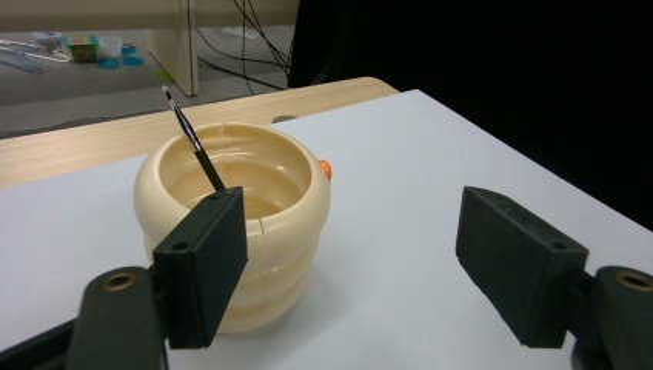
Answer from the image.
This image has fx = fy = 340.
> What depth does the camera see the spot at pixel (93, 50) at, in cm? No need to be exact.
177
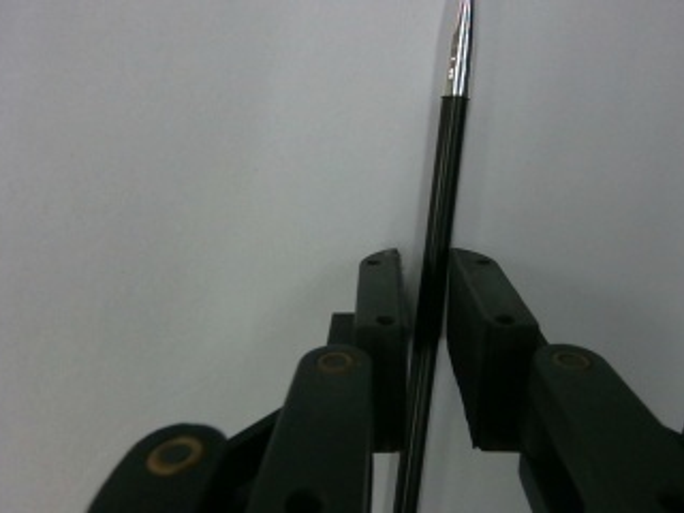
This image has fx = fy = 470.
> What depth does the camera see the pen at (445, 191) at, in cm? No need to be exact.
11
